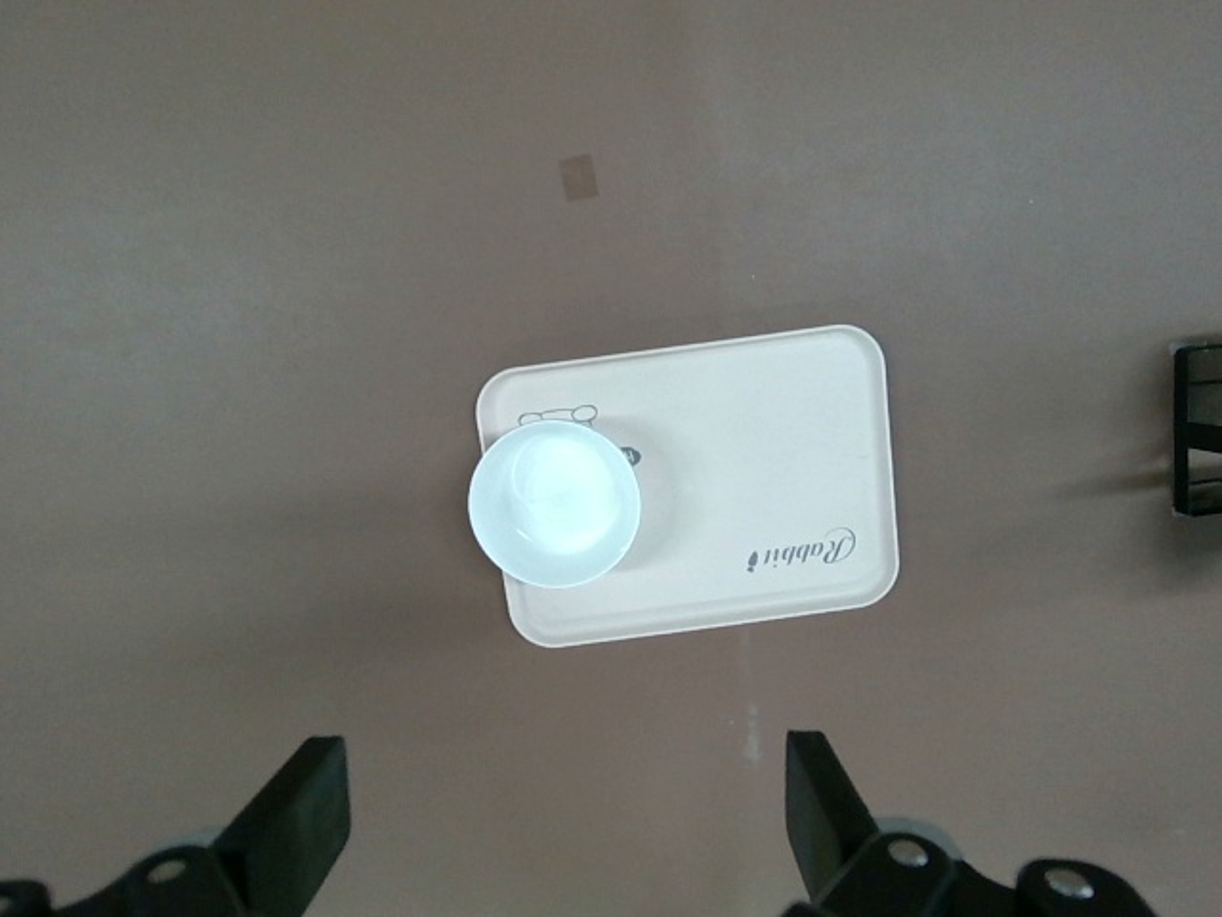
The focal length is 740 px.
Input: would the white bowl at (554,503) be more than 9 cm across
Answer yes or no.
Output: Yes.
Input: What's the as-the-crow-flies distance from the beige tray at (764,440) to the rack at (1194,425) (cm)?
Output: 32.1
